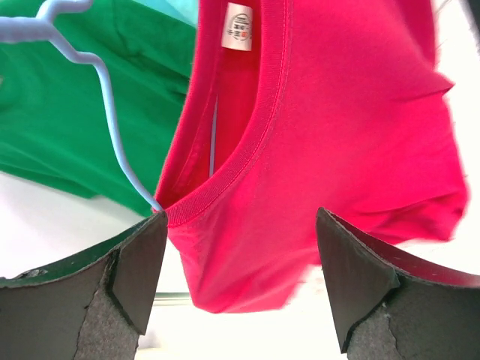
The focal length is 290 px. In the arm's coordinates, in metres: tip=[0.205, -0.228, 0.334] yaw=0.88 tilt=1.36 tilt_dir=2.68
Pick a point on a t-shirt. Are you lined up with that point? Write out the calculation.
T-shirt: at (55, 144)
Where the gripper would land if lowered vertically: (432, 263)
Gap right in the picture ≈ -0.397 m
Gap up in the picture ≈ 0.190 m
Picture right, in the arm's axes = (cos(yaw), sin(yaw)) = (cos(0.88), sin(0.88)) = (0.637, 0.771)
Picture up, in the arm's axes = (-sin(yaw), cos(yaw)) = (-0.771, 0.637)
Move = gap right × picture right + gap up × picture up = -0.397 × (0.637, 0.771) + 0.190 × (-0.771, 0.637) = (-0.399, -0.185) m
New position = tip + move = (0.205, -0.228) + (-0.399, -0.185) = (-0.194, -0.413) m
Length of the move = √((-0.399)² + (-0.185)²) = 0.440 m
Lined up (within 0.02 m)? 0.440 ≥ 0.02, so no
